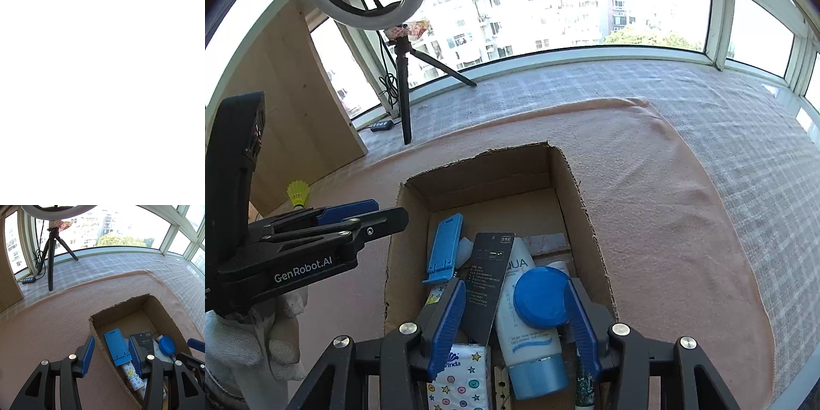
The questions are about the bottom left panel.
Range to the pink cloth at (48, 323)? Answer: That's 23.1 cm.
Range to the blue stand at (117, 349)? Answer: That's 19.2 cm.
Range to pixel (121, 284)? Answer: That's 33.7 cm.
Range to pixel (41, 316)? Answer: That's 23.9 cm.
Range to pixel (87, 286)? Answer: That's 31.2 cm.
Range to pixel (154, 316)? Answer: That's 24.2 cm.
